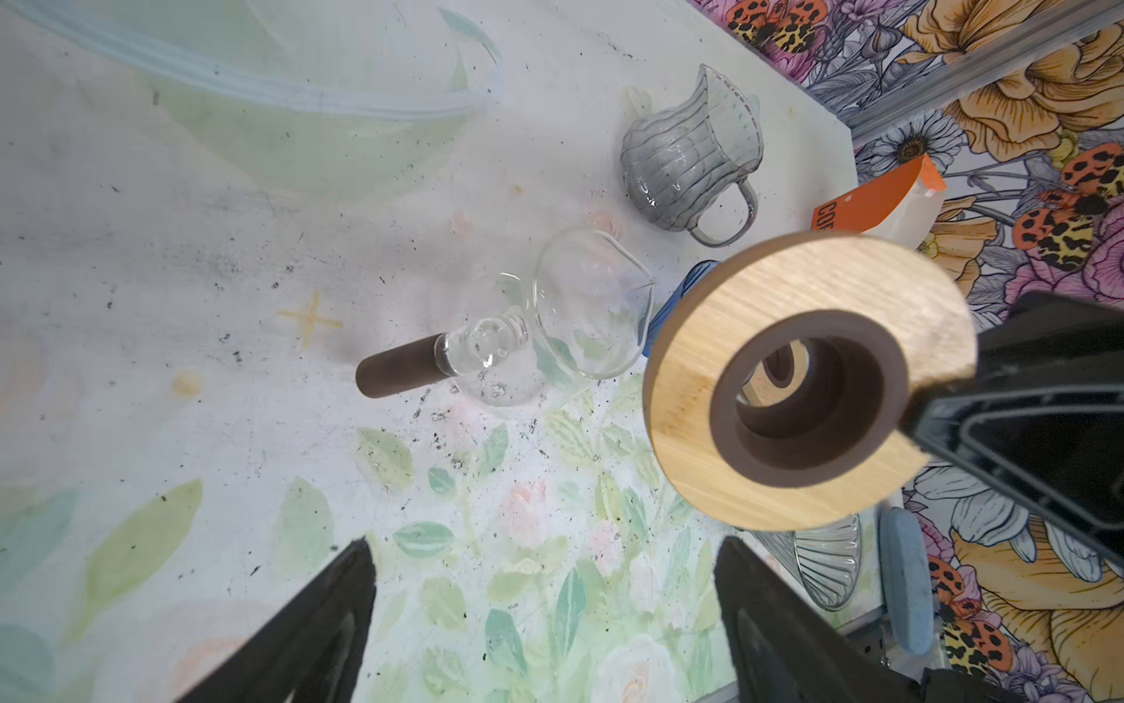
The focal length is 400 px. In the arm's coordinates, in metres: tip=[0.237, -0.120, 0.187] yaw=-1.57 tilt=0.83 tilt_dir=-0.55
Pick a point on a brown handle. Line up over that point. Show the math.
Brown handle: at (400, 369)
Going straight down, the gripper lands at: (400, 485)
Offset right in the image ≈ -0.017 m
Offset up in the image ≈ 0.057 m
Image right, in the arm's axes = (cos(yaw), sin(yaw)) = (cos(-1.57), sin(-1.57)) = (0.001, -1.000)
Image up, in the arm's axes = (-sin(yaw), cos(yaw)) = (1.000, 0.001)
Move = offset right * image right + offset up * image up = -0.017 * (0.001, -1.000) + 0.057 * (1.000, 0.001) = (0.057, 0.017) m
Goal = tip + move = (0.237, -0.120) + (0.057, 0.017) = (0.294, -0.103) m
Length of the move = sqrt(0.057^2 + 0.017^2) = 0.059 m
Lined up already (within 0.02 m)? 0.059 >= 0.02, so no
